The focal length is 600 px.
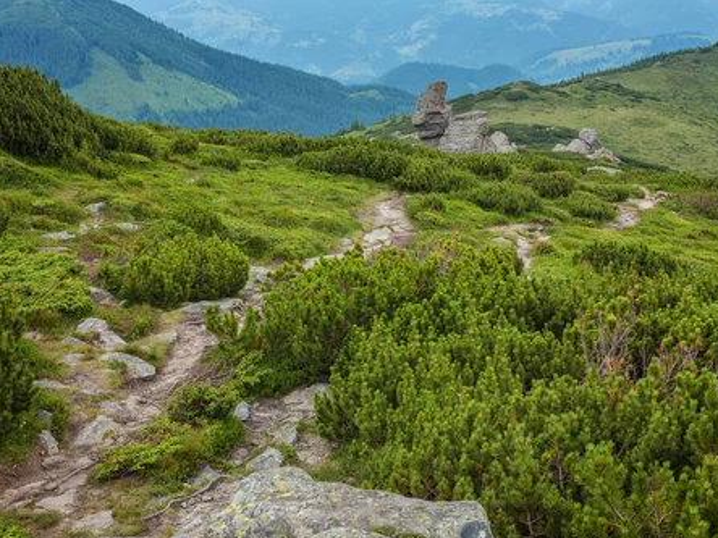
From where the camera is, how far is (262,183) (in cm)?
1858

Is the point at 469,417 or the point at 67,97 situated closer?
the point at 469,417

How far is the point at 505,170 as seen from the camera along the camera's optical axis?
2475cm

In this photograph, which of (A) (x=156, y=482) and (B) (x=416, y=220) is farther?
(B) (x=416, y=220)

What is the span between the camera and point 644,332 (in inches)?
276

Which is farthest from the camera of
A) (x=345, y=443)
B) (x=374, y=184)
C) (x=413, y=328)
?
(x=374, y=184)

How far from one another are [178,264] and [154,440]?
4212 millimetres

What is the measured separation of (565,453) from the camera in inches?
187

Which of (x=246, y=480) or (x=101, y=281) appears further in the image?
(x=101, y=281)

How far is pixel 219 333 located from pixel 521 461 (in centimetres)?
479

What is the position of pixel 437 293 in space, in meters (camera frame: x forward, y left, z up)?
(8.22, -1.09, -0.33)

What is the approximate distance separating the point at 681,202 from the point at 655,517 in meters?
23.1

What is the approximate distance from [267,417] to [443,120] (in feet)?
219

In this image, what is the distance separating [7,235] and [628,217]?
1918 centimetres

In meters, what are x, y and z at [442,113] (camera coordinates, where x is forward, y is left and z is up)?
(69.71, -9.82, 18.25)

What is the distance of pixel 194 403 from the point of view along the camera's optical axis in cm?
670

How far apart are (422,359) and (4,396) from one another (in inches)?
159

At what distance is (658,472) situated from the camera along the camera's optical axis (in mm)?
4116

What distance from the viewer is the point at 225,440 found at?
6141mm

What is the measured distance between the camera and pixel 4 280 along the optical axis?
8926 millimetres

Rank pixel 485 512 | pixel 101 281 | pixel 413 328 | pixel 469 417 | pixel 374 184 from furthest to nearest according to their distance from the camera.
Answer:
pixel 374 184 > pixel 101 281 > pixel 413 328 > pixel 469 417 > pixel 485 512

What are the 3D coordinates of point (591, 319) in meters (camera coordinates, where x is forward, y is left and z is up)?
(7.18, -2.84, -0.61)

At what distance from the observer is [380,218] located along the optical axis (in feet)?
55.4
